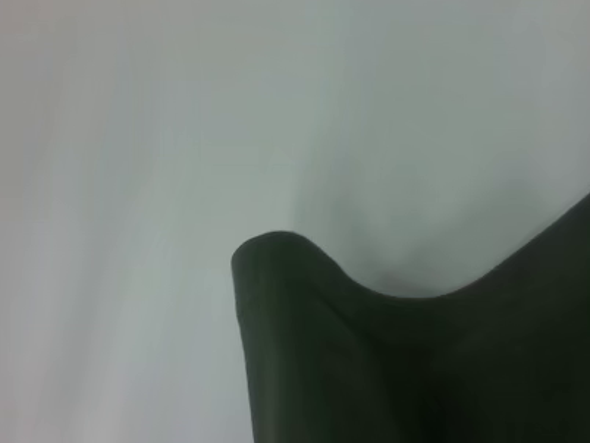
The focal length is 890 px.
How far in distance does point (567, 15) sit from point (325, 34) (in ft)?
0.38

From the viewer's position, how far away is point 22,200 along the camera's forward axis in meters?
0.58

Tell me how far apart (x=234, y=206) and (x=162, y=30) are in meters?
0.13

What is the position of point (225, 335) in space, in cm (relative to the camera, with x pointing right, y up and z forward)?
(-3.0, -4.9, 38.5)

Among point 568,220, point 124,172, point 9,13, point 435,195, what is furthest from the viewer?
point 9,13

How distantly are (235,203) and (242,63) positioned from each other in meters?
0.07

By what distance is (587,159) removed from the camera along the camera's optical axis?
0.853ft

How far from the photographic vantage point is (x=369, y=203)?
328 mm

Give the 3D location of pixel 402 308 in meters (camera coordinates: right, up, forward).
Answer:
(0.036, -0.029, 0.294)

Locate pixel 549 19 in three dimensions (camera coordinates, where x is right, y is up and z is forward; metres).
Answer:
(0.079, 0.063, 0.278)

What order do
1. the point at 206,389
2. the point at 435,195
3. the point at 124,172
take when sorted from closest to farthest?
1. the point at 435,195
2. the point at 206,389
3. the point at 124,172

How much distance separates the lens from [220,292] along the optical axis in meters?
0.39

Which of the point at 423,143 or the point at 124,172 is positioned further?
the point at 124,172

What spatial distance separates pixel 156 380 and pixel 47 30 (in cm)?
27.8

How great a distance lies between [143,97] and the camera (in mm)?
477

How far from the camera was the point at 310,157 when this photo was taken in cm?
36.0

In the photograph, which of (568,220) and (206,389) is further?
(206,389)

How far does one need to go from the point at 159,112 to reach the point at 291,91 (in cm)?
10.9

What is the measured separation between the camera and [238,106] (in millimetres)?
406

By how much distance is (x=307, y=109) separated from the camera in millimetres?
366

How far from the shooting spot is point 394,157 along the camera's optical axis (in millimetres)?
322

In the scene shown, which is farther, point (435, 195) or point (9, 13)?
point (9, 13)

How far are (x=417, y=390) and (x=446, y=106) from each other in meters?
0.10
